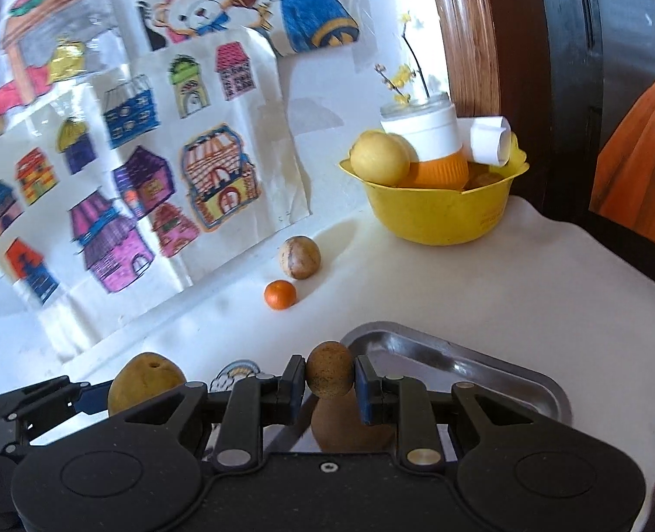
In this photo, of point column 218, row 172 and point column 261, row 266, the one closer to the camera is point column 218, row 172.
In this image, the depth of point column 198, row 425 is roughly 0.08 m.
Of point column 424, row 428 and point column 430, row 19, the one with the larger depth is point column 430, row 19.
distance from point column 424, row 428 to point column 115, row 171 is roughly 0.33 m
